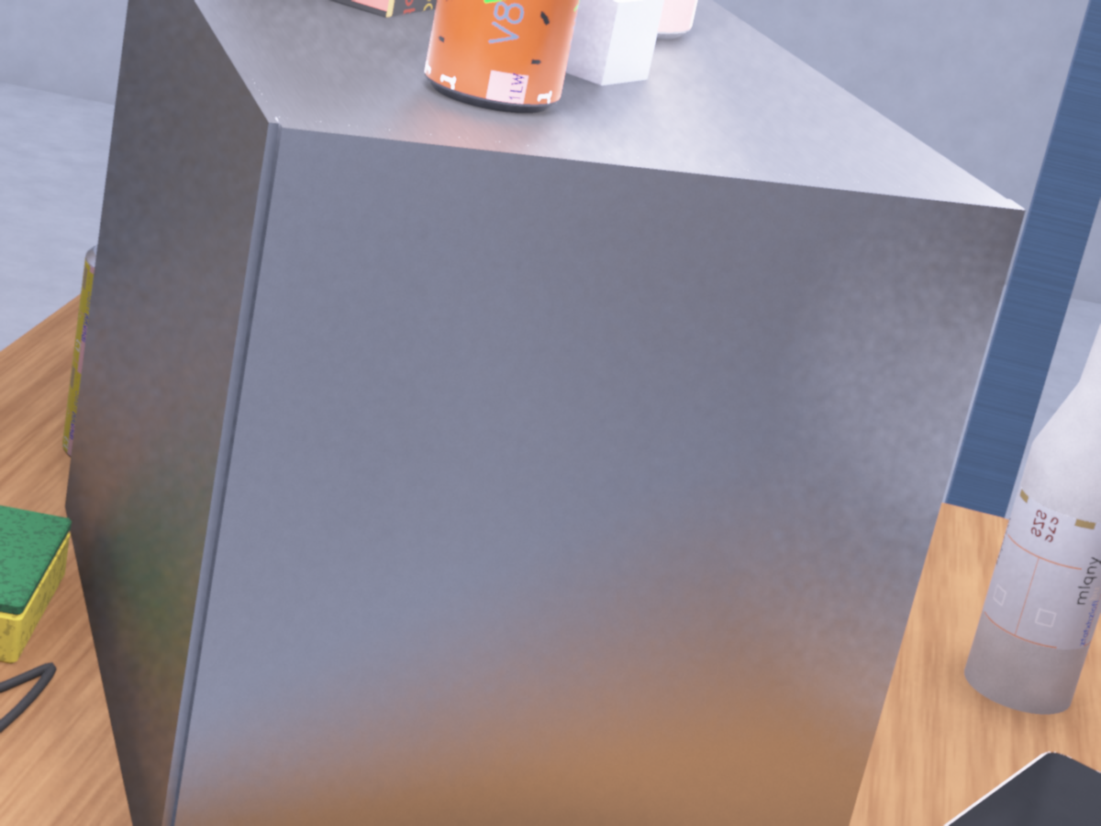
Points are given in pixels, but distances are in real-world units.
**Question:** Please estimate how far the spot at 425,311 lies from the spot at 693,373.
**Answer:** Straight line: 11 cm.

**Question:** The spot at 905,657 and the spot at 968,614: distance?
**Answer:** 9 cm or so.

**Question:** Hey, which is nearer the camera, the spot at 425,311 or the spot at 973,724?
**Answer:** The nearer one is the spot at 425,311.

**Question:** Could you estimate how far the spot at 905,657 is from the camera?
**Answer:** 120 cm.

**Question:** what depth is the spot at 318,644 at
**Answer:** Close to 82 cm.

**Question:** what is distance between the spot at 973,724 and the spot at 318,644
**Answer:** It's about 45 cm.

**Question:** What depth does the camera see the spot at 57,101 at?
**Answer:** The depth is 438 cm.

